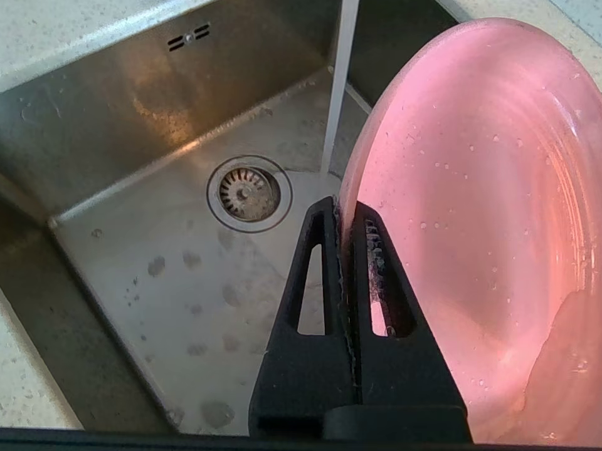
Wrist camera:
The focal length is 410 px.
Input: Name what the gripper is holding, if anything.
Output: A pink dish, held by its rim
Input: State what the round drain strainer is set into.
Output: The drain strainer is set into the bottom of the metal sink.
Input: Depth estimate for pixel x=315, y=171, please.
Output: 23.6 inches
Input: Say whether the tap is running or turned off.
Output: The tap is running, with a stream of water falling into the sink.
